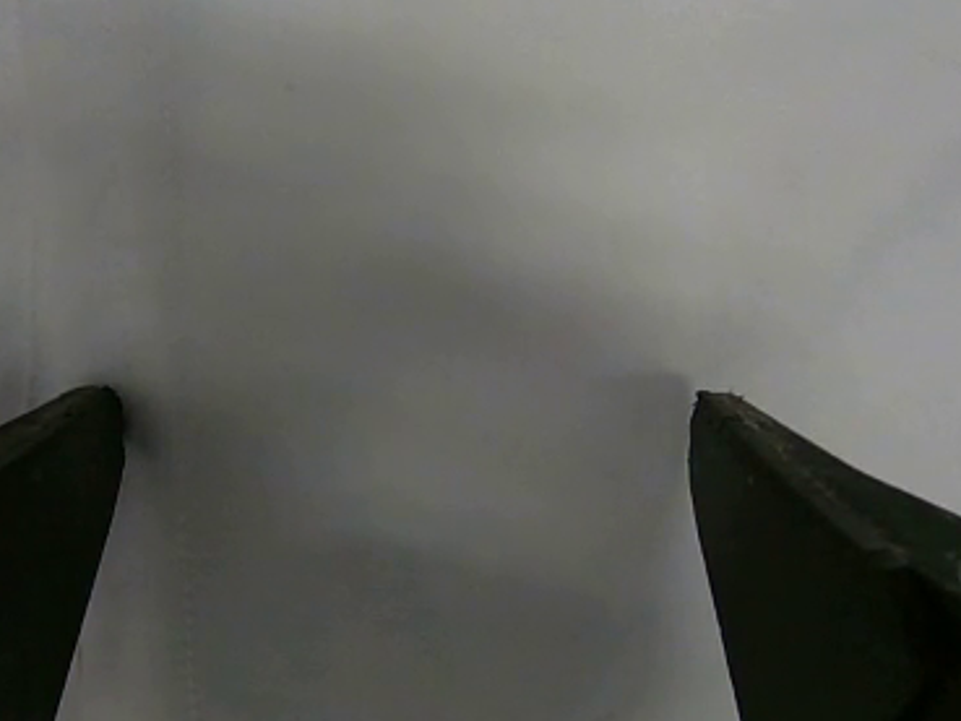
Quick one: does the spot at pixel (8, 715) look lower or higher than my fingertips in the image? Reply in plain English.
In the image, the spot at pixel (8, 715) appears lower than the fingertips.

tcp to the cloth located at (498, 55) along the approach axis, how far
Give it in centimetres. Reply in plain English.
3.9 cm.

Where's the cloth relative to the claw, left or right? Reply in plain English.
Hmm, right.

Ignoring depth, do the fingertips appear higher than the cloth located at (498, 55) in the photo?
No.

